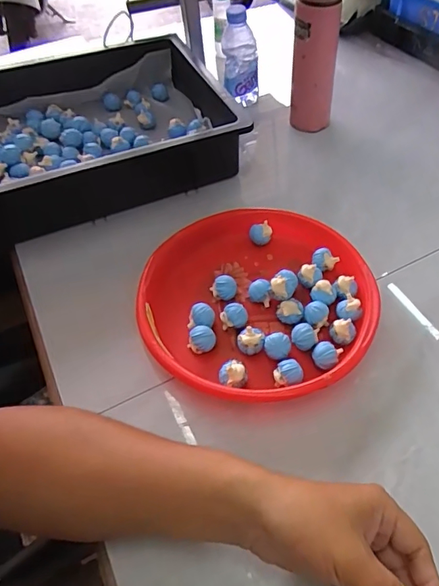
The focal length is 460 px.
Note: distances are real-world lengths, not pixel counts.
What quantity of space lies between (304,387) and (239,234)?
225mm

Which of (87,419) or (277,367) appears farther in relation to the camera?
(277,367)

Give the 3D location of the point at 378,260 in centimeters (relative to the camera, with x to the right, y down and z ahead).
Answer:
(19.8, -4.2, 55.0)

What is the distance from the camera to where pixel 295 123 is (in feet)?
2.39

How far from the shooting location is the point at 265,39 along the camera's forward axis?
1.11m

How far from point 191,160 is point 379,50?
0.58 metres

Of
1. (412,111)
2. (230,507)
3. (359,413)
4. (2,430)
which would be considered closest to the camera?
(230,507)

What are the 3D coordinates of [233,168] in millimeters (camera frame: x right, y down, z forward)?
(23, -174, 630)

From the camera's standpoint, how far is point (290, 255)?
22.11 inches

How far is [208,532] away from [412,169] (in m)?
0.56

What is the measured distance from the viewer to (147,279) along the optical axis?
52.7 cm

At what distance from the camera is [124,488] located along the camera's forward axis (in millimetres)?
368

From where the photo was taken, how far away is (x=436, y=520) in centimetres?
38.2

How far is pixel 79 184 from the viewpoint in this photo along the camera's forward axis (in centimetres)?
56.8

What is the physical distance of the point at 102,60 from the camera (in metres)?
0.73

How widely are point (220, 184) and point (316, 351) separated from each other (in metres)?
0.31

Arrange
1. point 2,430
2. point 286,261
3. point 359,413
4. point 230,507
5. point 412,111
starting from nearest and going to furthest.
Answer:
point 230,507, point 2,430, point 359,413, point 286,261, point 412,111

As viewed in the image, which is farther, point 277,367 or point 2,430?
point 277,367

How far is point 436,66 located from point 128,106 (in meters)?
0.57

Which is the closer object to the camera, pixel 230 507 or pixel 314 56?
pixel 230 507

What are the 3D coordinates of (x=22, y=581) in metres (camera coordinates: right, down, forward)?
(-0.350, 0.521, 0.940)

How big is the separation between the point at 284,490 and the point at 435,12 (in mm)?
856

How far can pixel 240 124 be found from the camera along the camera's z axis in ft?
1.93
